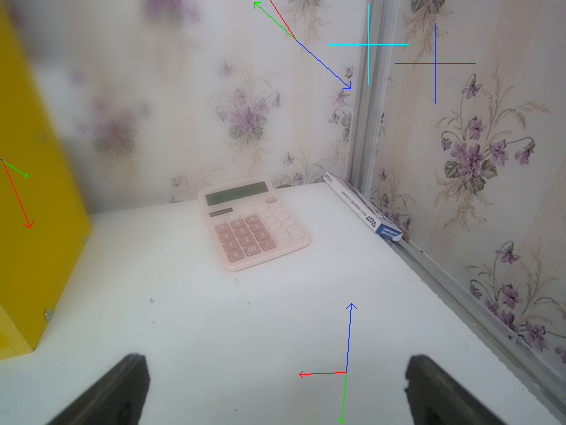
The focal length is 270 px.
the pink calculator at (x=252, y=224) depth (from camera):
36.7 cm
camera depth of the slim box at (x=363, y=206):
42.4 cm
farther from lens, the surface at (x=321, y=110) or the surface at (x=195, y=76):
the surface at (x=321, y=110)
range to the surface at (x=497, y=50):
31.0 cm
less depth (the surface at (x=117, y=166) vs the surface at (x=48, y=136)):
the surface at (x=48, y=136)
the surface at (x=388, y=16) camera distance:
43.5 cm
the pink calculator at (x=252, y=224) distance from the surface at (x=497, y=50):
33.5 cm
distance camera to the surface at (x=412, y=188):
45.4 cm
